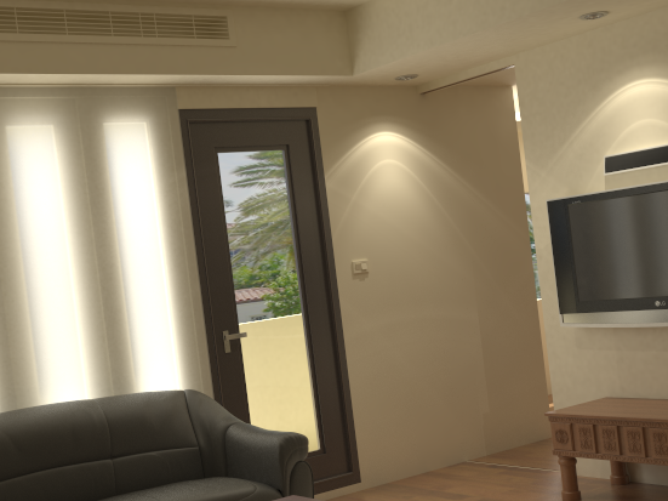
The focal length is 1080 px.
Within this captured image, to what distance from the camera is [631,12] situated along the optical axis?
5.86 metres

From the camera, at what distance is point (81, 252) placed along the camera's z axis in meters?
5.82

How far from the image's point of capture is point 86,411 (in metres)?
5.39

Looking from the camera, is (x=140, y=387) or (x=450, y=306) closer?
(x=140, y=387)

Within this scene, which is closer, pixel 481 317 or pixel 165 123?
pixel 165 123

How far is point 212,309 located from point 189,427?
883mm

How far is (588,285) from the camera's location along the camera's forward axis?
246 inches

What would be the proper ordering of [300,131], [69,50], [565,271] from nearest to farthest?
[69,50], [565,271], [300,131]

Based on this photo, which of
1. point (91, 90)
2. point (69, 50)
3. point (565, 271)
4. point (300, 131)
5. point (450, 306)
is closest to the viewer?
point (69, 50)

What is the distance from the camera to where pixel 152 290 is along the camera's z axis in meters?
6.06

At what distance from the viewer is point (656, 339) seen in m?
6.04

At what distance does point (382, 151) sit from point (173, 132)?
1.58 meters

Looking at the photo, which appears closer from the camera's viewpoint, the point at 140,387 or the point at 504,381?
the point at 140,387

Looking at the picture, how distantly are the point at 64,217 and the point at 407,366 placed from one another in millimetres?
2578

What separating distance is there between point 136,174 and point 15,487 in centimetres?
191

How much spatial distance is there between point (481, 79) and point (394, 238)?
129cm

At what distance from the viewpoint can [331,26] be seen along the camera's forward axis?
6.63 meters

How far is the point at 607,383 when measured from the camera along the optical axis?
20.8 feet

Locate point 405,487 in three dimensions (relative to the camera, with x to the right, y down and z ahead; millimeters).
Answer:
(455, 1504, 6801)

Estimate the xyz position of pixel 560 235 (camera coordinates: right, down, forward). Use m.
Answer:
(1.33, -0.08, 6.37)

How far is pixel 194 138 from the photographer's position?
20.9 feet

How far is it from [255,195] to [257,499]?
2132mm

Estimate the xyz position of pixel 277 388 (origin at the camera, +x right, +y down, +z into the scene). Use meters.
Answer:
(-0.35, 0.85, 6.60)
